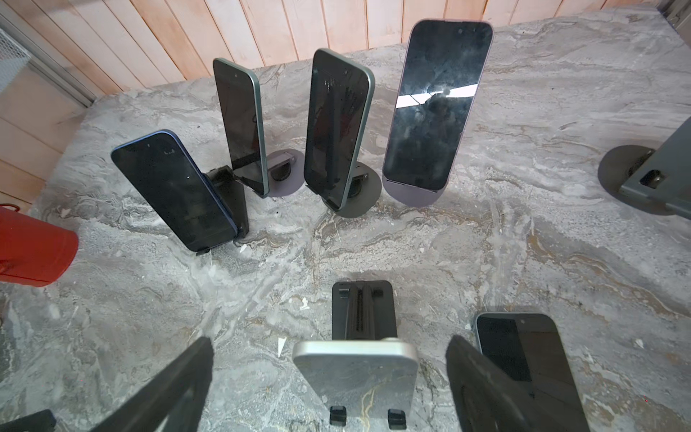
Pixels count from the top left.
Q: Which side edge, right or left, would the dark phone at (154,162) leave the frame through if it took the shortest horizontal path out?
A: left
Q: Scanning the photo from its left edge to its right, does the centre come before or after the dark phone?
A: after
